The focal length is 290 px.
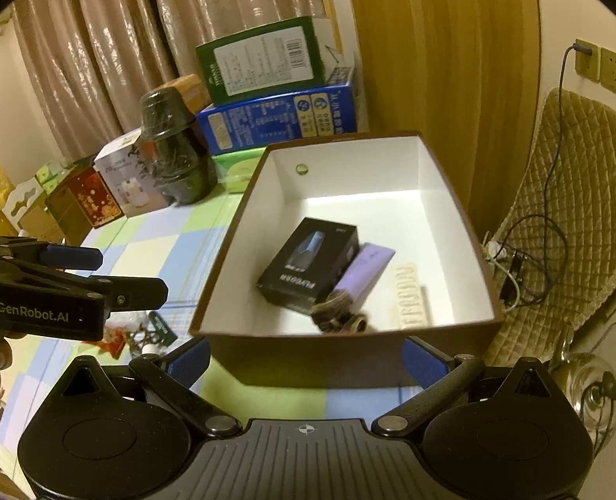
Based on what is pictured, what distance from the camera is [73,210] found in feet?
3.464

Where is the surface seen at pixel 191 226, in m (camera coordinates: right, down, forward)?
(-0.228, -0.049, 0.545)

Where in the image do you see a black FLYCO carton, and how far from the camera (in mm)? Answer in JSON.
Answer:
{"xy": [307, 263], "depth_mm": 347}

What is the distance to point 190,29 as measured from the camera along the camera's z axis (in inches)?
42.78

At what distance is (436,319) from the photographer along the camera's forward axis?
30.6 cm

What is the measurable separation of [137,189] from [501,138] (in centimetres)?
93.8

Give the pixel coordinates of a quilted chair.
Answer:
[561, 216]

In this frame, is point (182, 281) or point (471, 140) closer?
point (182, 281)

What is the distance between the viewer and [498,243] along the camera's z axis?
28.27 inches

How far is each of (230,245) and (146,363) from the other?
0.231 m

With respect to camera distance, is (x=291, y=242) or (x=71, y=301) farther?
(x=291, y=242)

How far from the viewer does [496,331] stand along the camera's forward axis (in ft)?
0.580

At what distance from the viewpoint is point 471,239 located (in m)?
0.240

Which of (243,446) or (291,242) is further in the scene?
(291,242)

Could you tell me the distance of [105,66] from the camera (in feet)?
3.550

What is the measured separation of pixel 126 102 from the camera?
125.6cm

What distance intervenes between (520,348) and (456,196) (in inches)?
20.14

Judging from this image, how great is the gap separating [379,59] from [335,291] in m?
0.537

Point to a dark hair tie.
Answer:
[338,320]

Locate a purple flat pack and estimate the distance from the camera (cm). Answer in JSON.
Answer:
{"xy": [365, 267], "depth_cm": 35.8}

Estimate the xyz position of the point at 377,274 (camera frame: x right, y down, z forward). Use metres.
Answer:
(0.089, 0.031, 0.370)
